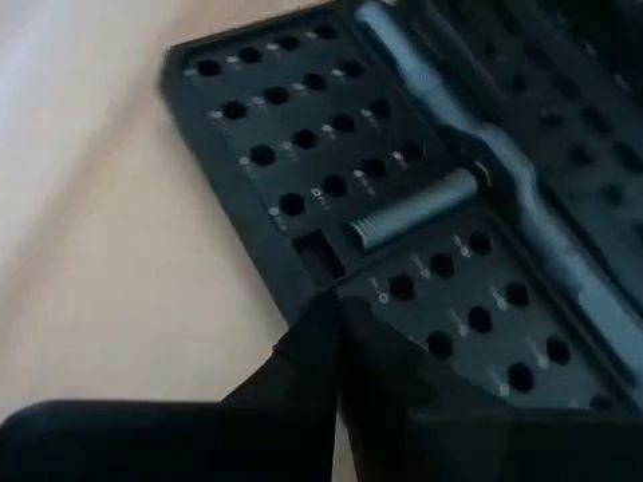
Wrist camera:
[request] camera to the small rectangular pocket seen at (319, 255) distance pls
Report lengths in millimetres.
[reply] 124 mm.
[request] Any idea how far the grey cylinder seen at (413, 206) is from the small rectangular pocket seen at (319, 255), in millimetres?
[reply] 31 mm.
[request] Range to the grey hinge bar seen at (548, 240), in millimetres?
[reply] 127 mm.
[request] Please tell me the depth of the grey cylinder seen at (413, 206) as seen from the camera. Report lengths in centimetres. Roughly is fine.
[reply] 13 cm.
